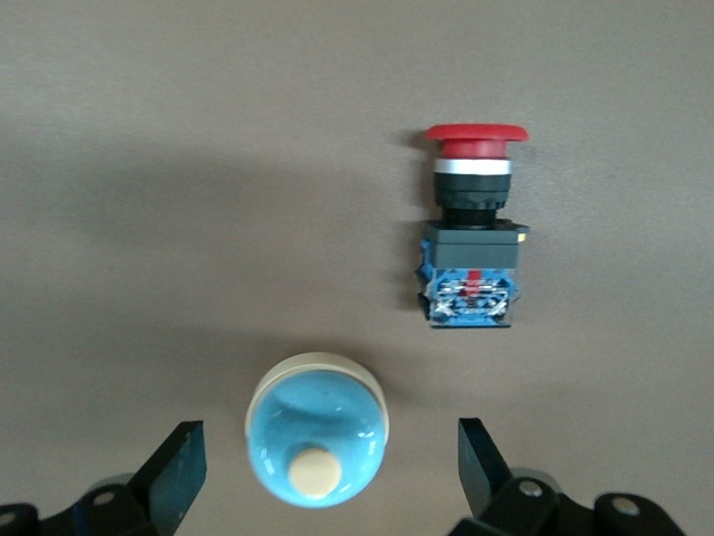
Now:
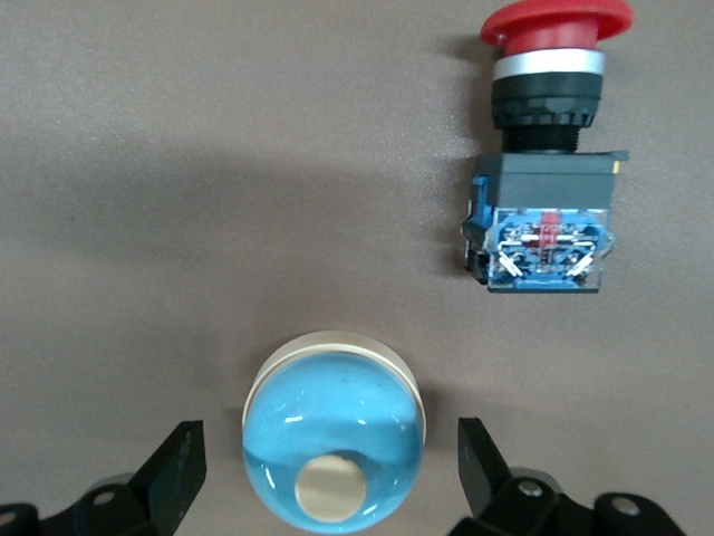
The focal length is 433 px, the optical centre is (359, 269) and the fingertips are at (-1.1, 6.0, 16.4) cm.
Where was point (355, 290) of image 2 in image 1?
[332, 319]
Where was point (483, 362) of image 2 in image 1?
[432, 374]
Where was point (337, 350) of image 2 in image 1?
[319, 369]
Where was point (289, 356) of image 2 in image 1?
[283, 373]
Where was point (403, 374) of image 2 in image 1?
[370, 386]
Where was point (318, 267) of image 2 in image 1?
[304, 302]
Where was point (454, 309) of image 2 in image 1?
[409, 335]
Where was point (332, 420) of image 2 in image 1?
[316, 423]
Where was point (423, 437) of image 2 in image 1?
[386, 433]
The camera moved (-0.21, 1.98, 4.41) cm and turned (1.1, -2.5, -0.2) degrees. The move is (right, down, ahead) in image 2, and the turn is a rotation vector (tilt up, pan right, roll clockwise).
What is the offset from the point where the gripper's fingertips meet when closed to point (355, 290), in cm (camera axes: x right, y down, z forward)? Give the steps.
Match in image 1: (332, 319)
Lens distortion: small
Corrected for the turn = (332, 319) rotated by (-1.1, 2.5, 0.2) degrees = (351, 327)
Disparity in y = 327 − 290 = 37 px
Pixels from centre = 327 − 269 = 58 px
Depth = (focal length × move down − pixels from centre × move ahead) ÷ disparity = (433 × 1.98 − 58 × 4.41) ÷ 37 = (857.34 − 255.78) ÷ 37 = 601.56 ÷ 37 = 16.3 cm
Right of the camera = (x − centre x) × depth ÷ focal length = (355 − 359) × 16.3 ÷ 433 = -0.2 cm
Down from the camera = (y − centre y) × depth ÷ focal length = (290 − 269) × 16.3 ÷ 433 = 0.8 cm
From the fingertips = (right, down, depth) − fingertips = (-0.2, 0.8, 16.3) − (-1.1, 6.0, 16.4) = (0.9, -5.2, -0.1) cm
If I closed now, would that point be between the fingertips? no
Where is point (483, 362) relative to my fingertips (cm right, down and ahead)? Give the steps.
Match in image 1: (432, 374)
Lens distortion: small
Corrected for the turn = (432, 374) rotated by (-1.1, 2.5, 0.2) degrees = (452, 384)
Disparity in x = 452 − 483 = -31 px
Pixels from centre = 452 − 359 = 93 px
Depth = (focal length × move right − pixels from centre × move ahead) ÷ disparity = (433 × (-0.21) − 93 × 4.41) ÷ (-31) = (-90.93 − 410.13) ÷ (-31) = -501.06 ÷ (-31) = 16.2 cm
Right of the camera = (x − centre x) × depth ÷ focal length = (483 − 359) × 16.2 ÷ 433 = 4.6 cm
Down from the camera = (y − centre y) × depth ÷ focal length = (362 − 269) × 16.2 ÷ 433 = 3.5 cm
From the fingertips = (right, down, depth) − fingertips = (4.6, 3.5, 16.2) − (-1.1, 6.0, 16.4) = (5.7, -2.5, -0.2) cm
If I closed now, would that point be between the fingertips? no
